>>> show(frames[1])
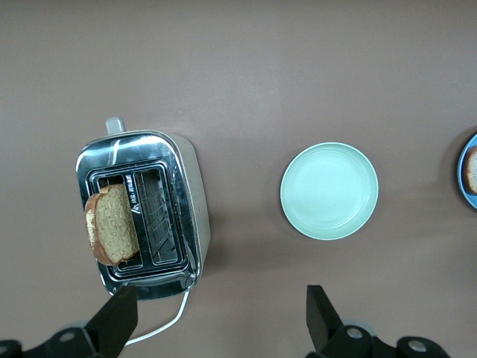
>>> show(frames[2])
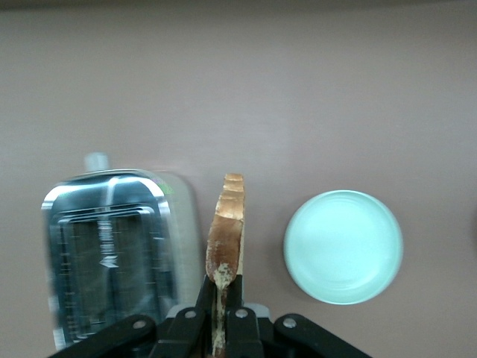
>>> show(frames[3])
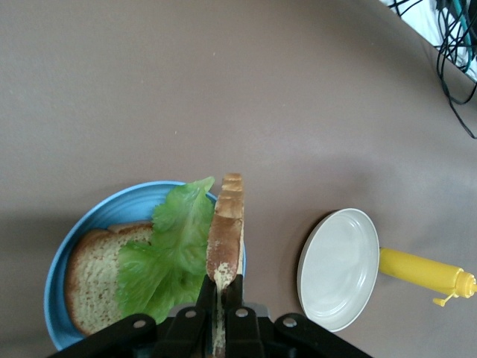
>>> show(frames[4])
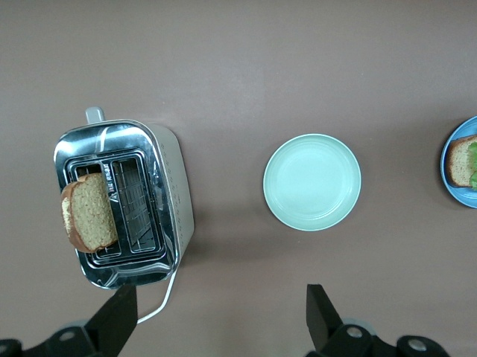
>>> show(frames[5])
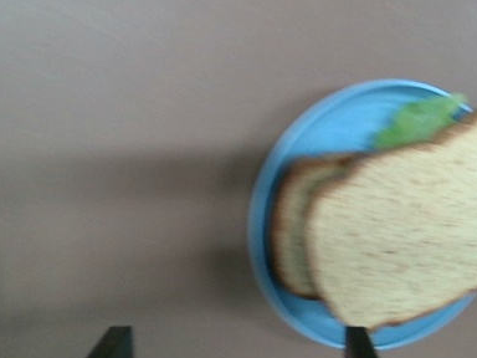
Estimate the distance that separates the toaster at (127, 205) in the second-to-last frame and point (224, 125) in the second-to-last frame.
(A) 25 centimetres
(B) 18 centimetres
A

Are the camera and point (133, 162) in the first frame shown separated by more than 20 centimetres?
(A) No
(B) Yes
B

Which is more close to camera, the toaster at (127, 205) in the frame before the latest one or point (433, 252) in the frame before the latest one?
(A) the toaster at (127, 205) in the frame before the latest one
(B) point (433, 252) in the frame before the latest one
A

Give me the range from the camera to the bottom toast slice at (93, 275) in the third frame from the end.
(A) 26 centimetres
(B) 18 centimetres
A

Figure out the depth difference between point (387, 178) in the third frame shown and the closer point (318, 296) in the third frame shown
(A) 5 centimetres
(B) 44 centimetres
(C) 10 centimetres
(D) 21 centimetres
C

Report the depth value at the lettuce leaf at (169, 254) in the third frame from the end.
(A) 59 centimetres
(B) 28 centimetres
B

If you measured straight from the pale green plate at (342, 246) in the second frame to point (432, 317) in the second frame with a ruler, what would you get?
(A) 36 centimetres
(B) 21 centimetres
B

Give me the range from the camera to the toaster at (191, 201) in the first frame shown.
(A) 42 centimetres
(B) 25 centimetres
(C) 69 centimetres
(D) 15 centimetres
A

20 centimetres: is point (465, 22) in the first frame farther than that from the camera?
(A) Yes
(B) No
A

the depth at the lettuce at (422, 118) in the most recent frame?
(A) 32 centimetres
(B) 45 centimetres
A

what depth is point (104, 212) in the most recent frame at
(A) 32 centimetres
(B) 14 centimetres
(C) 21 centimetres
A

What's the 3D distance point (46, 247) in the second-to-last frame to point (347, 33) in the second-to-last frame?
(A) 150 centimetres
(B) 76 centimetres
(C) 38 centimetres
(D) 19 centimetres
B

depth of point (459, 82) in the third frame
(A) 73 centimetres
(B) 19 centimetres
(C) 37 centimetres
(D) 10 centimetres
A

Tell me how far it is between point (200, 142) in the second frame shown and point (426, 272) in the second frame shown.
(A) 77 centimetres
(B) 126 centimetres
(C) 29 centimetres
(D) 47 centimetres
D

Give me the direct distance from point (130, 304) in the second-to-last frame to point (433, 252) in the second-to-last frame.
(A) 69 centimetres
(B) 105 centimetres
A

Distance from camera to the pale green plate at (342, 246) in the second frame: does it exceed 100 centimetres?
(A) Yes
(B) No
B

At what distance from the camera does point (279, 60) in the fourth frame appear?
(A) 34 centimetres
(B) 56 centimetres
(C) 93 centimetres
B

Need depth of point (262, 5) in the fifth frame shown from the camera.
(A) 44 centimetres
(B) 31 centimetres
B

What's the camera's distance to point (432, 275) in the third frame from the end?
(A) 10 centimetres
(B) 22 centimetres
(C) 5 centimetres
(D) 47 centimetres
D

